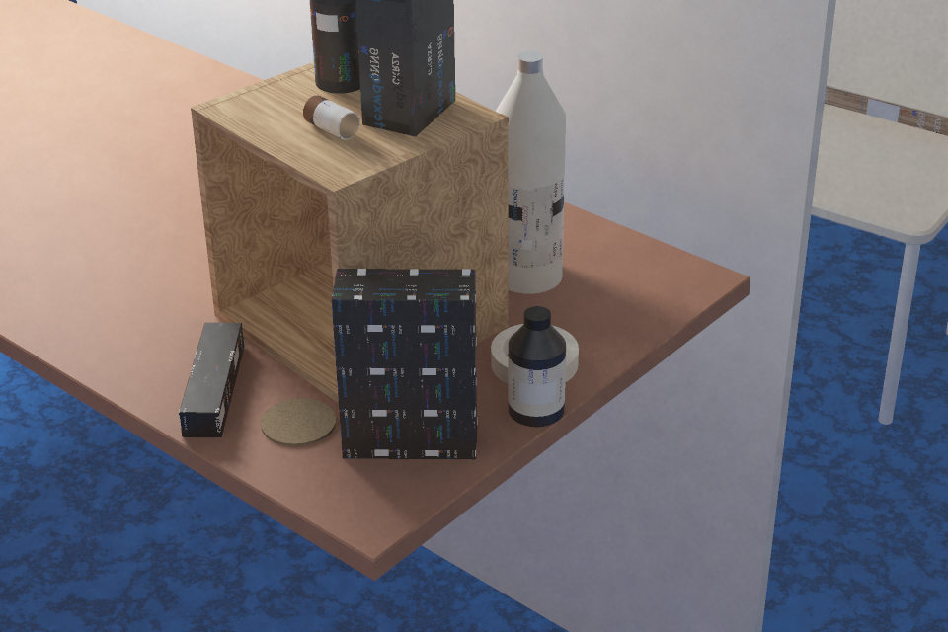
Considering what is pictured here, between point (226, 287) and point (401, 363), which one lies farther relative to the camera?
point (226, 287)

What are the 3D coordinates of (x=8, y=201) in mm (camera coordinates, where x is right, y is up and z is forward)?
(-655, 160, 2349)

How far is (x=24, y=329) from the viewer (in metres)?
2.083

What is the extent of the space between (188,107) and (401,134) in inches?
31.61

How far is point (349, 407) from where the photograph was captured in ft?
5.977

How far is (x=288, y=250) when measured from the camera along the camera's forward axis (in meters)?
2.128

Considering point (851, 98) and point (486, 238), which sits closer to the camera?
point (486, 238)

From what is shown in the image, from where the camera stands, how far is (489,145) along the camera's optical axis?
1.912 m

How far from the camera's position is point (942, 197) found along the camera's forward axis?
3.284 metres

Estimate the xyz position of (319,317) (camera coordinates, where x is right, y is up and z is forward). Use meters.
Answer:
(-0.192, -0.002, 2.076)

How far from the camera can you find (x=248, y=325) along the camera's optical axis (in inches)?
81.23

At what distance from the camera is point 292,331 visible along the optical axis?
2.051 meters

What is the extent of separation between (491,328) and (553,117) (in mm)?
269

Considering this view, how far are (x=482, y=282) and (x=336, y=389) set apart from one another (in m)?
0.219

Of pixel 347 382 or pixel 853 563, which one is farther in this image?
pixel 853 563

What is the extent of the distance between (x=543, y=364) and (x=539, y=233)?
279mm

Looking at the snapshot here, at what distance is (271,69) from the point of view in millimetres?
2815
